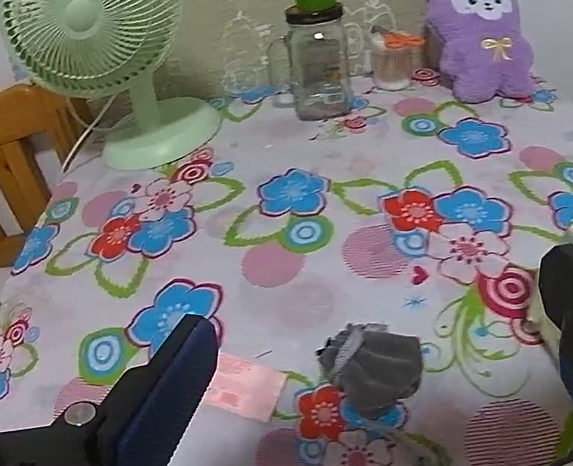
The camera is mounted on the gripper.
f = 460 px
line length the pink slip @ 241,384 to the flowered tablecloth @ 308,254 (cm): 13.3
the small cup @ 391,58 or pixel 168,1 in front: pixel 168,1
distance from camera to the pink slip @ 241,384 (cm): 29.3
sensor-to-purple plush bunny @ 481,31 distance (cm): 51.1
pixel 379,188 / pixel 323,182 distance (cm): 5.8
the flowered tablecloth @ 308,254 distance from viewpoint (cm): 38.4
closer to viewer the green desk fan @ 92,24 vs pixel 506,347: pixel 506,347
